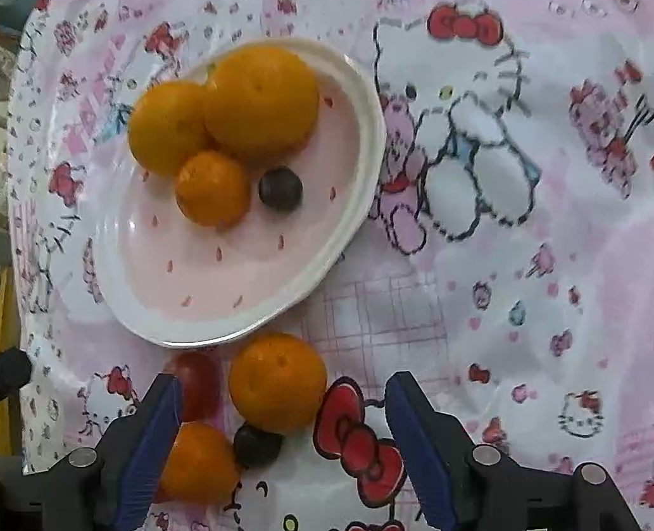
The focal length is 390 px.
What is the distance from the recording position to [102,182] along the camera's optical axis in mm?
272

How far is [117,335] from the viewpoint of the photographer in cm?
23.2

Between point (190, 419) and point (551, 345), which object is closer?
point (551, 345)

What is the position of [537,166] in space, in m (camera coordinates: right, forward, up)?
(0.088, 0.141, 0.041)

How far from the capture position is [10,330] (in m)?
1.07

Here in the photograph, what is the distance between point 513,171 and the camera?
14.4cm

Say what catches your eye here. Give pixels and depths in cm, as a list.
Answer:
- plate [173, 304]: 20.7 cm
- cloth [585, 238]: 13.4 cm

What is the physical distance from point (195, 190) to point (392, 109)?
4.28 inches

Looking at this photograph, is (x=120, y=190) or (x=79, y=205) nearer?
(x=120, y=190)

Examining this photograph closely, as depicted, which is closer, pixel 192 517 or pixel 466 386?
pixel 466 386

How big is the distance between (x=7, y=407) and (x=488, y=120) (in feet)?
5.08

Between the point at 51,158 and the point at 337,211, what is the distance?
0.29 metres

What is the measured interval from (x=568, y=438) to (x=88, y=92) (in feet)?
1.49

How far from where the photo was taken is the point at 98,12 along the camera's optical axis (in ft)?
1.14

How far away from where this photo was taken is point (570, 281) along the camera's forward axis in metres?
0.13

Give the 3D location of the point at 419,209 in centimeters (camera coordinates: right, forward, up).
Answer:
(4.1, 16.8, 2.5)

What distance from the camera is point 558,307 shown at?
130 mm

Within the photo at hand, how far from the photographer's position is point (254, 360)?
16.0 cm
